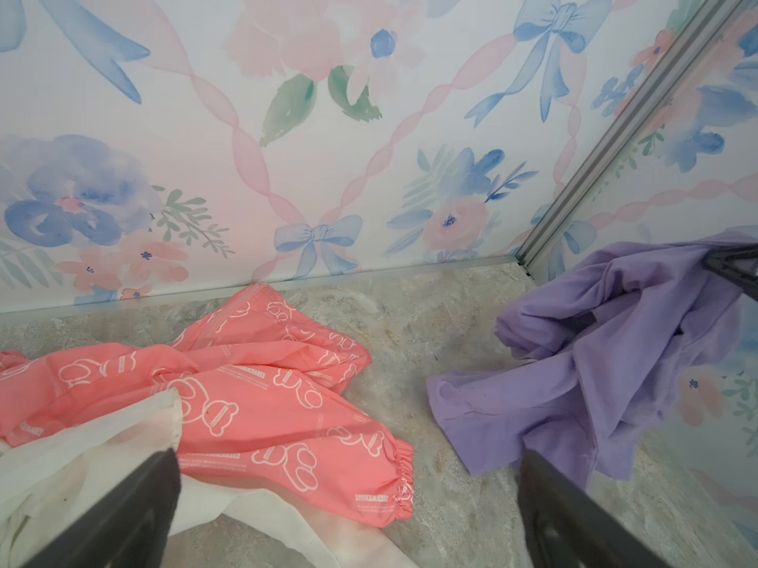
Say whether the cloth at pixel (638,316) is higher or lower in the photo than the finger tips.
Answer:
In the photo, the cloth at pixel (638,316) appears higher than the finger tips.
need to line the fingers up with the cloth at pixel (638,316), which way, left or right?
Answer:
Should be right.
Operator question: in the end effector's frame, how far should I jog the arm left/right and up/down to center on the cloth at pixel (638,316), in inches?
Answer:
Shift 10.6 in to the right and 3.5 in down.
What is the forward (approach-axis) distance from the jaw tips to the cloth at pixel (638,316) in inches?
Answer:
Around 7.9 in to go.
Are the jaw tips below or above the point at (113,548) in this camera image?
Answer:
The jaw tips appear above the point at (113,548) in the camera image.
